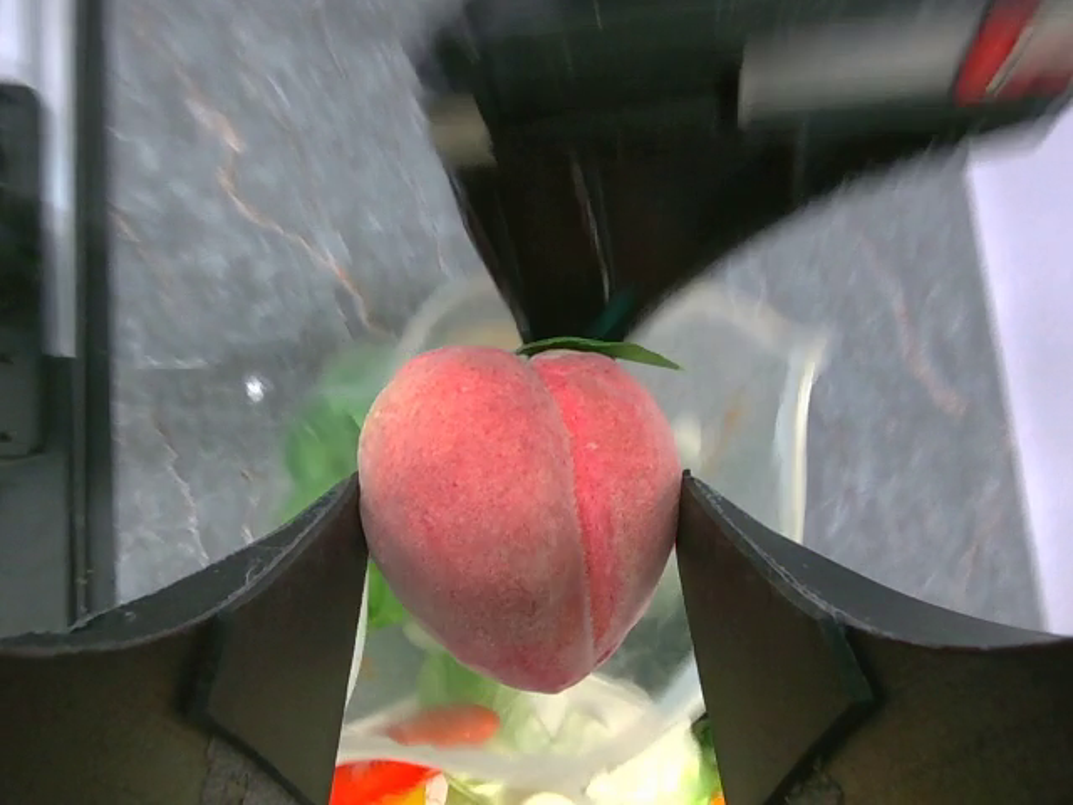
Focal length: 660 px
the red fruit near (520, 477) est. width (centimetres) ... 6
